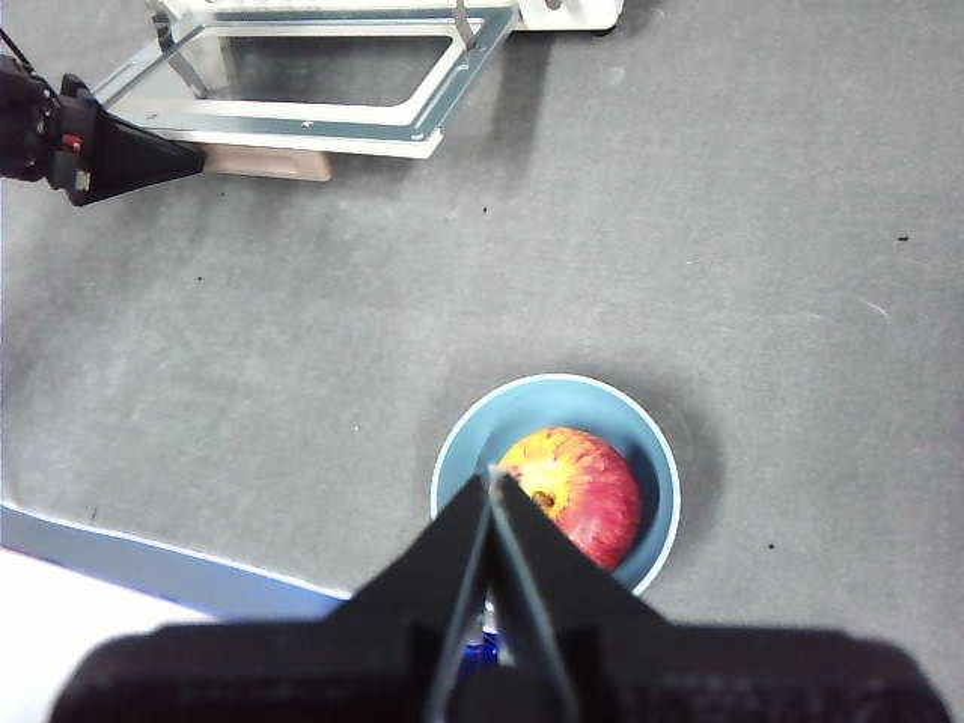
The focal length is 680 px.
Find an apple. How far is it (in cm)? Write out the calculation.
Pixel: (567, 467)
Endpoints: (534, 434), (635, 537)
Size in the image = √((635 − 534)² + (537 − 434)²) = 144 px
Real size ≈ 6.7 cm
Distance from the camera = focal length × real size ÷ size in the image = 680 × 6.7 ÷ 144 = 31.6 cm
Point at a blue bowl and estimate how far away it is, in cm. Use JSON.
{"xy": [527, 405], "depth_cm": 36.6}
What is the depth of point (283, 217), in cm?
50.0
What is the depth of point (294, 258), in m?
0.485
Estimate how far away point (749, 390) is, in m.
0.373
